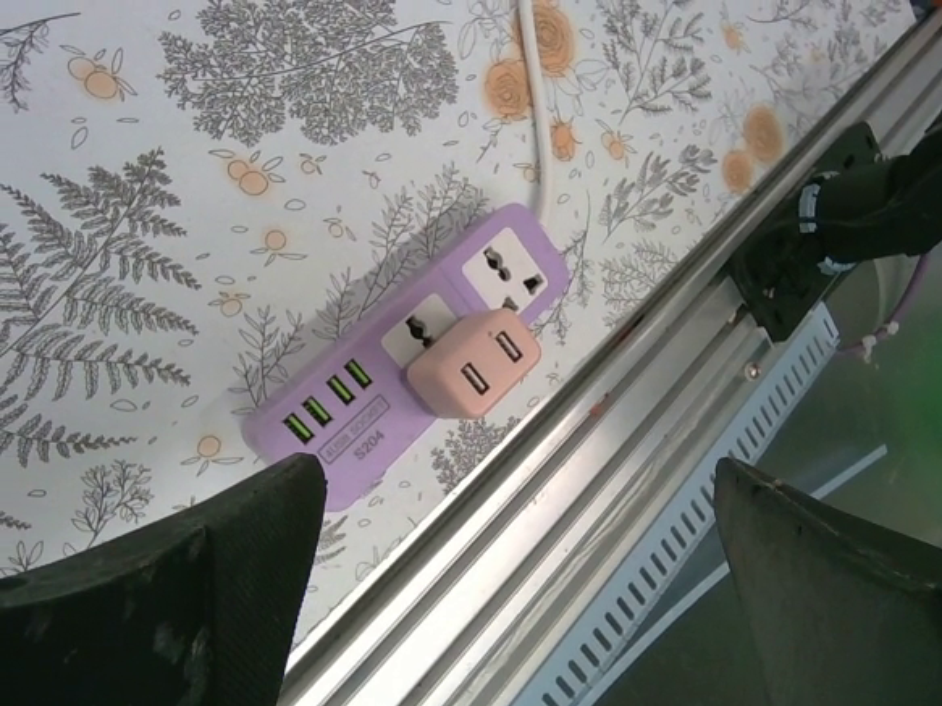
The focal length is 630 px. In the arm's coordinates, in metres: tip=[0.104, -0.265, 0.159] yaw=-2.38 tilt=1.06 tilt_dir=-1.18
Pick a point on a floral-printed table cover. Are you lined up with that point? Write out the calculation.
Floral-printed table cover: pixel (231, 170)
Where the gripper would land if it went straight down: (357, 456)
Offset right in the image: about -0.047 m
Offset up in the image: about 0.116 m
Image right, in the arm's axes = (cos(yaw), sin(yaw)) = (cos(-2.38), sin(-2.38)) = (-0.724, -0.690)
Image up, in the arm's axes = (-sin(yaw), cos(yaw)) = (0.690, -0.724)
Move = offset right * image right + offset up * image up = -0.047 * (-0.724, -0.690) + 0.116 * (0.690, -0.724) = (0.114, -0.052) m
Goal = tip + move = (0.104, -0.265) + (0.114, -0.052) = (0.218, -0.317) m
Length of the move = sqrt(0.114^2 + (-0.052)^2) = 0.125 m
Lined up (within 0.02 m)? 0.125 >= 0.02, so no
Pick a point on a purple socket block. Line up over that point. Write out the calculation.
Purple socket block: pixel (372, 428)
Where the gripper would land if it went straight down: (357, 456)
Offset right in the image: about 0.005 m
Offset up in the image: about 0.010 m
Image right, in the arm's axes = (cos(yaw), sin(yaw)) = (cos(-2.38), sin(-2.38)) = (-0.724, -0.690)
Image up, in the arm's axes = (-sin(yaw), cos(yaw)) = (0.690, -0.724)
Move = offset right * image right + offset up * image up = 0.005 * (-0.724, -0.690) + 0.010 * (0.690, -0.724) = (0.003, -0.011) m
Goal = tip + move = (0.104, -0.265) + (0.003, -0.011) = (0.107, -0.276) m
Length of the move = sqrt(0.003^2 + (-0.011)^2) = 0.011 m
Lined up before moving (within 0.02 m)? 0.011 < 0.02, so yes
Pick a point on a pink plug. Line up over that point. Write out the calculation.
Pink plug: pixel (487, 354)
Where the gripper would land if it went straight down: (357, 456)
Offset right in the image: about 0.032 m
Offset up in the image: about 0.038 m
Image right, in the arm's axes = (cos(yaw), sin(yaw)) = (cos(-2.38), sin(-2.38)) = (-0.724, -0.690)
Image up, in the arm's axes = (-sin(yaw), cos(yaw)) = (0.690, -0.724)
Move = offset right * image right + offset up * image up = 0.032 * (-0.724, -0.690) + 0.038 * (0.690, -0.724) = (0.003, -0.050) m
Goal = tip + move = (0.104, -0.265) + (0.003, -0.050) = (0.107, -0.315) m
Length of the move = sqrt(0.003^2 + (-0.050)^2) = 0.050 m
Lined up before moving (within 0.02 m)? 0.050 >= 0.02, so no
